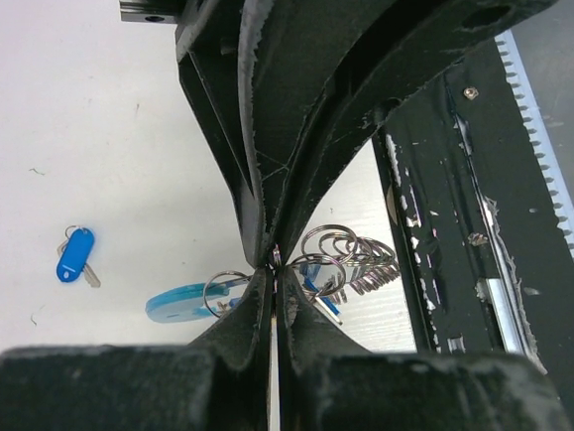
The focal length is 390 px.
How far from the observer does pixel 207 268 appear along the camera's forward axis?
0.315m

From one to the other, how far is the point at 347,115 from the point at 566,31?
1.198 ft

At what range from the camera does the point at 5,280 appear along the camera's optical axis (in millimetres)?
327

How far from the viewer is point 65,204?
34.1 centimetres

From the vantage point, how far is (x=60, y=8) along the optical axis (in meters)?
0.401

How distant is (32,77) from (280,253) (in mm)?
380

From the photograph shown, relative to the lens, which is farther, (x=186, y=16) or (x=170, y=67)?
(x=170, y=67)

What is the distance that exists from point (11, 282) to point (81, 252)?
0.230 feet

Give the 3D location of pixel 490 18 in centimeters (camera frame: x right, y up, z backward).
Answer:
(3.4, 3.3, -6.5)

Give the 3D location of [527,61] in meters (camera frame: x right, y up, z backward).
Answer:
(0.208, 0.133, -0.336)

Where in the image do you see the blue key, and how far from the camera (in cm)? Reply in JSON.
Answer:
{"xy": [74, 257], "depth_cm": 32.1}

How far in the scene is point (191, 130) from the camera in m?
0.350

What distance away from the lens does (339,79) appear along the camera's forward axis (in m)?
0.084

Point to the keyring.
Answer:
[339,258]

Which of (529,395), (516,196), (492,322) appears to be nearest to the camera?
(529,395)

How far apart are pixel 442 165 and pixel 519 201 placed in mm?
64

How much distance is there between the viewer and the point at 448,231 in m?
0.305

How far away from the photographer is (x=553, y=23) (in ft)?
1.129

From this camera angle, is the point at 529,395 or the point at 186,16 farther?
the point at 186,16
